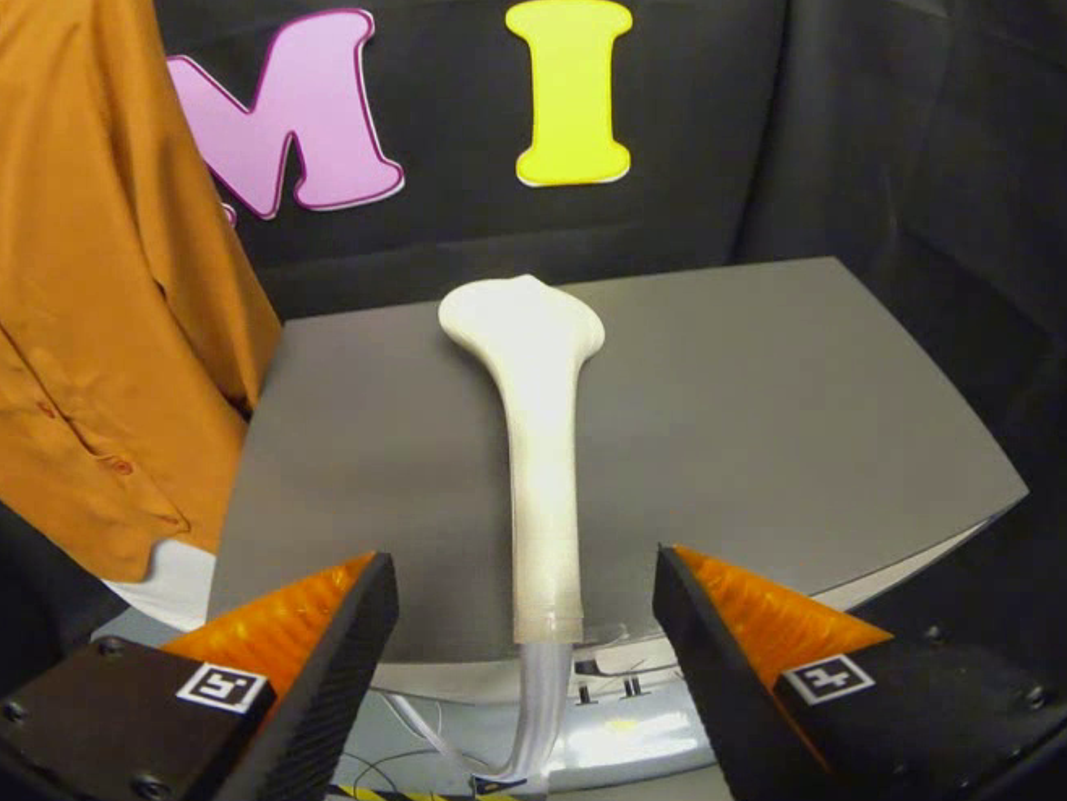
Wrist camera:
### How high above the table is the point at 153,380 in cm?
8.0 centimetres

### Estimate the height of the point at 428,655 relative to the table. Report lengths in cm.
0.0 centimetres

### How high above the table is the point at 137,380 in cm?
8.1 centimetres

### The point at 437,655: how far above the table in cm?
0.0 centimetres

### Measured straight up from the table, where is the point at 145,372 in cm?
8.7 centimetres

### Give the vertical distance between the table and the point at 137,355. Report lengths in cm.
10.1 centimetres

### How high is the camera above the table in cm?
27.7 centimetres

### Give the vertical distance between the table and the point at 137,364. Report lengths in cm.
9.5 centimetres

